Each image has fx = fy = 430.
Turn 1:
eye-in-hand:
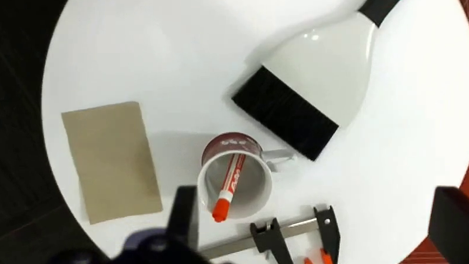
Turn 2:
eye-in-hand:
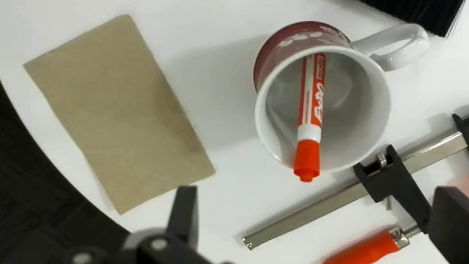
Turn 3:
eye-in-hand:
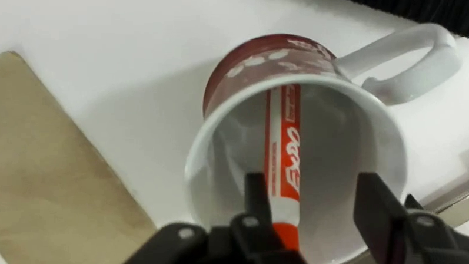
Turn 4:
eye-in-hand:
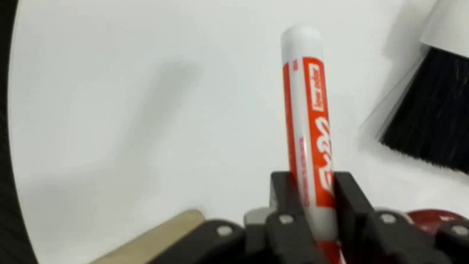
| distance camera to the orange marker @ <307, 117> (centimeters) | 16.3 |
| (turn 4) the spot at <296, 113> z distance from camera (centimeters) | 16.6 |
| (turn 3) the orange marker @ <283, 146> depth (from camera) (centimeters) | 18.5 |
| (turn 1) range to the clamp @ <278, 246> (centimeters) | 63.0 |
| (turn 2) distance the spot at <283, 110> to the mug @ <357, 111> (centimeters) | 6.2 |
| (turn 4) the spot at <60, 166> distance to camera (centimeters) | 28.2 |
